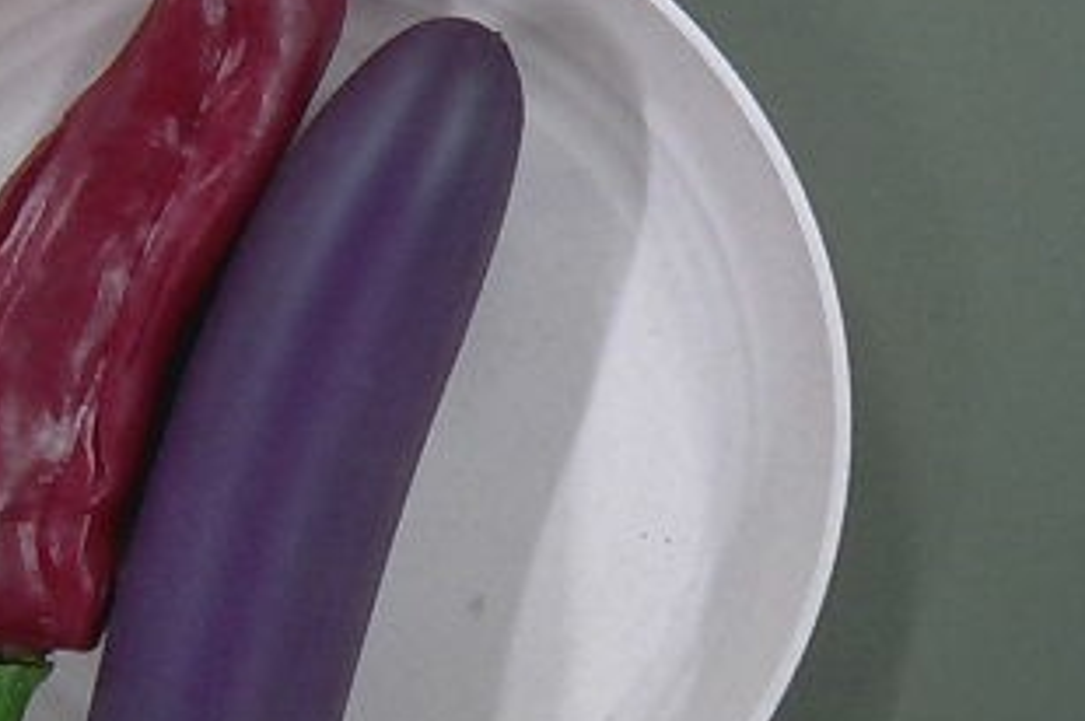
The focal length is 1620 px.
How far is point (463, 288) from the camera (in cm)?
27.0
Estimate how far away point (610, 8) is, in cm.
27.9
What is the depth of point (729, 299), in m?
0.29
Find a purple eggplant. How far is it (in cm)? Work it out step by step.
Pixel: (341, 306)
Opposite edges: (107, 654), (340, 718)
Apparent size = √((340 − 107)² + (718 − 654)²) = 242 px
True size ≈ 3.8 cm
Depth = focal length × true size ÷ apparent size = 1620 × 3.8 ÷ 242 = 25.4 cm
